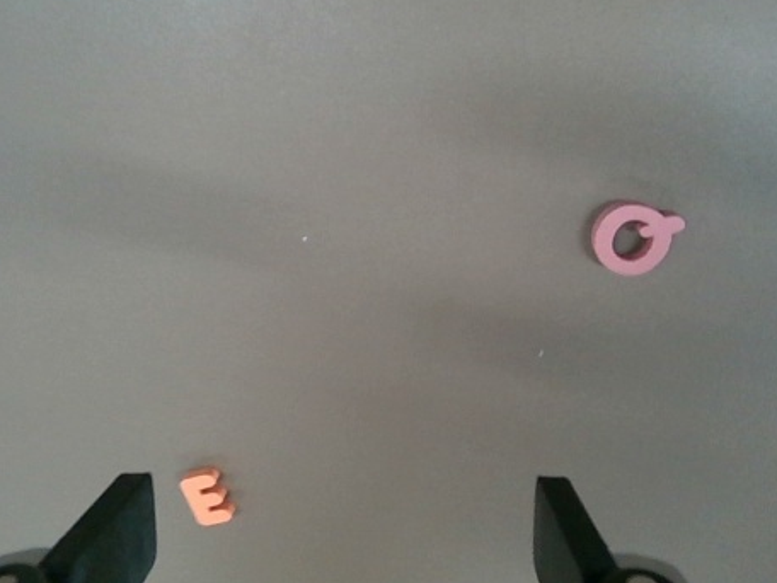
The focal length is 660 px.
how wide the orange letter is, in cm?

2.3 cm

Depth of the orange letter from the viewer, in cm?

36.1 cm

